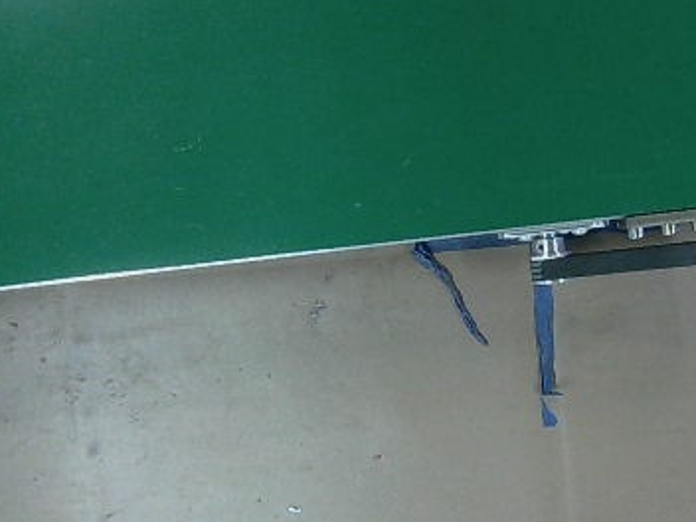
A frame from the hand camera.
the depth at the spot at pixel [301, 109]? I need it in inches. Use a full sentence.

The camera is separated from the spot at pixel [301, 109] by 16.3 in.

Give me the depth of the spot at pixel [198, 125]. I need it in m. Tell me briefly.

The depth of the spot at pixel [198, 125] is 0.419 m.

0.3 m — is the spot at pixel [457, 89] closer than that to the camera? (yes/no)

no

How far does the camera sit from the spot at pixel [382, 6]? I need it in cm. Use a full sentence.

Along the camera's viewing axis, the spot at pixel [382, 6] is 40.7 cm out.

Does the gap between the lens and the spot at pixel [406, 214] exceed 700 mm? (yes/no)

no

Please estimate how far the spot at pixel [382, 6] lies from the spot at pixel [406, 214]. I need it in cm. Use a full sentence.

The distance of the spot at pixel [382, 6] from the spot at pixel [406, 214] is about 9.0 cm.

